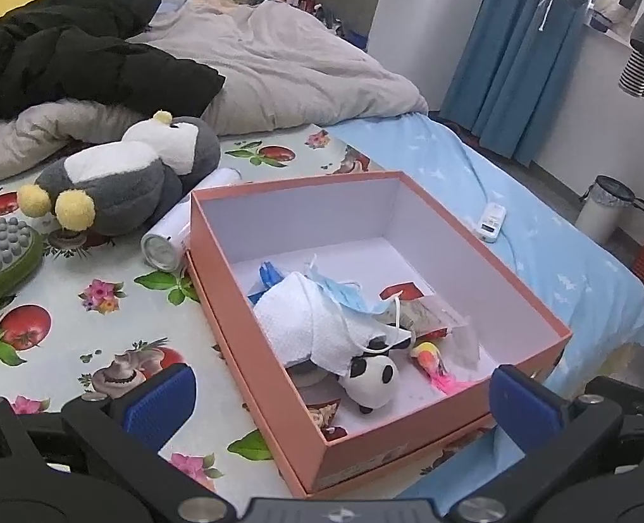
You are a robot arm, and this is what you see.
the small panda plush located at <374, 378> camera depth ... 44.6 cm.
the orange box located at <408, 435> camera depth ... 37.4 cm.
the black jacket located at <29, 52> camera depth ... 65.6 cm.
